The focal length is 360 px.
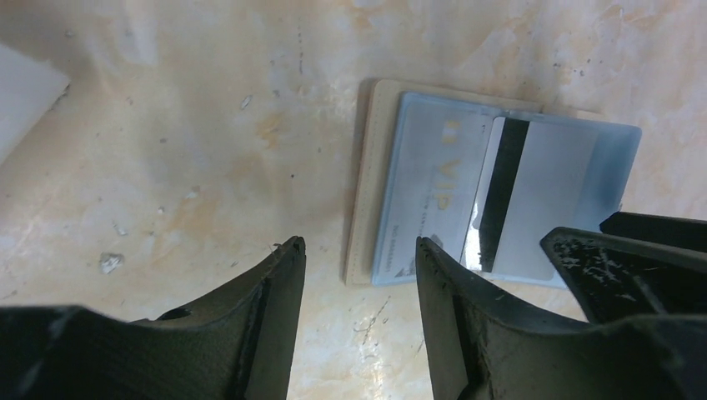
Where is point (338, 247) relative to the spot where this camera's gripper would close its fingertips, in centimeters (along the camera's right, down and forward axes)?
(-1.0, 0.5, 3.2)

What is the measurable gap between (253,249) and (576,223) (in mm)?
172

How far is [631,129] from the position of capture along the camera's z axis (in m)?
0.184

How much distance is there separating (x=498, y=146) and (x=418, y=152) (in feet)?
0.146

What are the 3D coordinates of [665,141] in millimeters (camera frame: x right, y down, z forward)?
(215, -41, 250)

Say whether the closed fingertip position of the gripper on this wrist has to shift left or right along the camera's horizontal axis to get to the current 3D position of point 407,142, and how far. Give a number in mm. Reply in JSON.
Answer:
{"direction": "right", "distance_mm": 23}

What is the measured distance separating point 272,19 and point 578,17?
0.164 m

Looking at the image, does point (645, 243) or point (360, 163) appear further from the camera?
point (360, 163)

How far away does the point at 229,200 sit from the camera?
0.155 m

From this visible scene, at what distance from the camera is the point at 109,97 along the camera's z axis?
0.129m

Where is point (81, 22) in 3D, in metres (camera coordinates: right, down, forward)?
(-0.094, -0.060, 0.120)

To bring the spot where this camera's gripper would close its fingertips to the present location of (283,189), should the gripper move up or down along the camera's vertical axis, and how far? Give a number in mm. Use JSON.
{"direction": "up", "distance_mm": 24}

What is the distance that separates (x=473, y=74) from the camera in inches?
7.09

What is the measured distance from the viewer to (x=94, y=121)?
130 millimetres

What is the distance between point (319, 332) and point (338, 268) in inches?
1.49

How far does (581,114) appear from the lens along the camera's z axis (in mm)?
214

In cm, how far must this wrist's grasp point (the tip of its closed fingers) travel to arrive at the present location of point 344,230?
3.1

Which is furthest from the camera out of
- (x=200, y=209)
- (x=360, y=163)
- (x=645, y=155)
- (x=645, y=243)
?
(x=645, y=155)

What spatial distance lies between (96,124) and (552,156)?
20.7cm

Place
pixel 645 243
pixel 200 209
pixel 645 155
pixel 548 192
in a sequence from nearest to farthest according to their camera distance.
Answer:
1. pixel 645 243
2. pixel 200 209
3. pixel 548 192
4. pixel 645 155

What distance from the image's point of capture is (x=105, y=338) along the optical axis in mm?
38

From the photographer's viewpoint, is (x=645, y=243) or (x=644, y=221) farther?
(x=644, y=221)

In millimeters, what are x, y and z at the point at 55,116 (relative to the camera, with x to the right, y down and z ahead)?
(-107, -29, 125)

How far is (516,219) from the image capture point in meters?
0.200

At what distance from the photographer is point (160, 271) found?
6.02 inches

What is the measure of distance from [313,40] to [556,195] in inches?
5.90

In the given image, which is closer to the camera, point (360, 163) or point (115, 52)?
point (115, 52)
